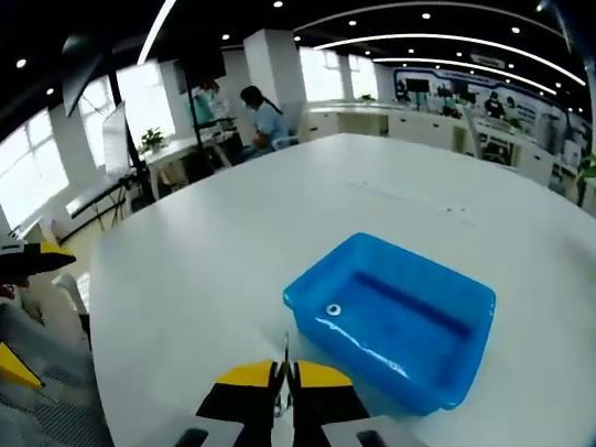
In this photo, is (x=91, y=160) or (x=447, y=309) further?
(x=91, y=160)

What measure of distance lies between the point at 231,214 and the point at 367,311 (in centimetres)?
33.5

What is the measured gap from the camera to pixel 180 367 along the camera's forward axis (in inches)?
7.10

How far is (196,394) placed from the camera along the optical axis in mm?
155

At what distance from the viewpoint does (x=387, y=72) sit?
5452 millimetres

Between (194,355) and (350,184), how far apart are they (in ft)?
1.493

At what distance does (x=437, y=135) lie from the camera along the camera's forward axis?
200.1cm

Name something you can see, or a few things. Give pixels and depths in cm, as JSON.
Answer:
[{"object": "single washer", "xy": [334, 309], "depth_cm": 22.7}]

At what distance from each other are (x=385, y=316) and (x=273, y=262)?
16.3 cm

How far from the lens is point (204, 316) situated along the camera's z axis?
0.787 feet

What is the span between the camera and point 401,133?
2.315 m

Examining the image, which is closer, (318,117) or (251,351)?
(251,351)

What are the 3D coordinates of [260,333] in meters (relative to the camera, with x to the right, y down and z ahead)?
(-0.037, 0.111, 0.216)

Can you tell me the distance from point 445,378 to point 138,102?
4797mm

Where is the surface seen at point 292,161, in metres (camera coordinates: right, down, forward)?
(-0.016, -0.204, 0.745)

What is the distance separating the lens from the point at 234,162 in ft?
7.415

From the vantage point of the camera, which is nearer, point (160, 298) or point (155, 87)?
point (160, 298)

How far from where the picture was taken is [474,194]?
0.433 meters
